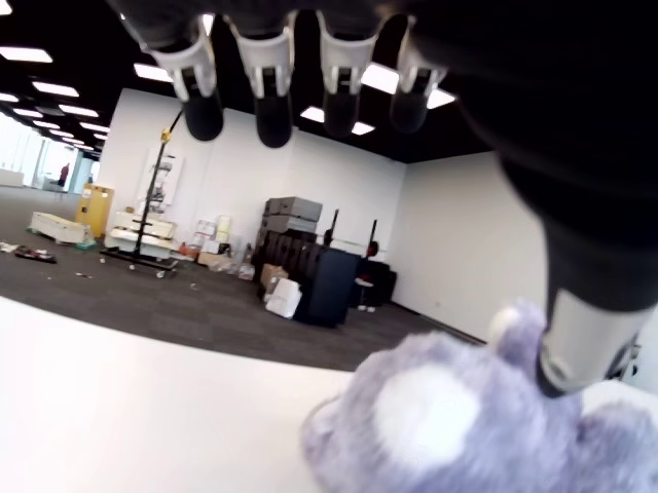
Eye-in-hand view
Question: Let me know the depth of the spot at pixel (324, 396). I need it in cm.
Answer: around 39.7 centimeters

